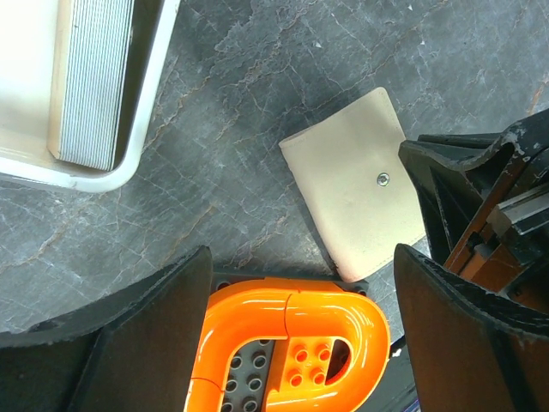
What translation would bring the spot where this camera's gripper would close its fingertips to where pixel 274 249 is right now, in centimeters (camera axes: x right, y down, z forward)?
(-1.0, 0.9, 9.0)

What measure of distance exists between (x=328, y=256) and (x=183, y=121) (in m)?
0.127

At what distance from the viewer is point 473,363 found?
0.075 meters

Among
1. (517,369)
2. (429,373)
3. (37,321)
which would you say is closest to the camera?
(517,369)

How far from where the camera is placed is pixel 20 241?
0.194 meters

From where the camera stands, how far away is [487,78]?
0.875 feet

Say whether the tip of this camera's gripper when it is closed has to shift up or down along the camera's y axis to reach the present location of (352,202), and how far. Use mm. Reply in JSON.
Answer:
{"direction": "up", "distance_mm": 21}

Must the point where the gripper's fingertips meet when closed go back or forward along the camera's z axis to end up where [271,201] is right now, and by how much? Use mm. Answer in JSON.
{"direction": "forward", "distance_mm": 82}

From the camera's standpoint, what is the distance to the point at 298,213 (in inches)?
9.40

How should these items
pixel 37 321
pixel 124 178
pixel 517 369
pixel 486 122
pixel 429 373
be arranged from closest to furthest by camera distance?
pixel 517 369
pixel 429 373
pixel 124 178
pixel 37 321
pixel 486 122

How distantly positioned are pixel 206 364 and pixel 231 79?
159mm

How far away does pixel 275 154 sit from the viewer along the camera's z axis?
0.226 meters

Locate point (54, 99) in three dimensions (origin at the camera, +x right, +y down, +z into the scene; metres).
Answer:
(-0.086, -0.042, 0.152)

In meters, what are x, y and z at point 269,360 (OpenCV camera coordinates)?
(-0.003, 0.100, 0.241)

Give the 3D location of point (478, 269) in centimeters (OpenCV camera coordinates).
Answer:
(7.5, 2.3, 13.0)

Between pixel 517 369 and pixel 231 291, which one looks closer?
pixel 517 369

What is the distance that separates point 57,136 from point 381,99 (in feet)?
0.537

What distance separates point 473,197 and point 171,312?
0.127 meters

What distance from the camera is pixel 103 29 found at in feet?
0.455

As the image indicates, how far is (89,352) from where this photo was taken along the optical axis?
0.068 m

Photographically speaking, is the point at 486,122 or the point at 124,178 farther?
the point at 486,122

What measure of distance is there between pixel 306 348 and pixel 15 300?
158 millimetres

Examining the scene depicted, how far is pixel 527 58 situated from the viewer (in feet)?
0.905

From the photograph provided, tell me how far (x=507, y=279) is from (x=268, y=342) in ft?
0.509

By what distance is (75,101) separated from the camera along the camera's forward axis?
141mm

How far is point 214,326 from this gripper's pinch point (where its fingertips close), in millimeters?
87

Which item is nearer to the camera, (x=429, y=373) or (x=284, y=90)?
(x=429, y=373)
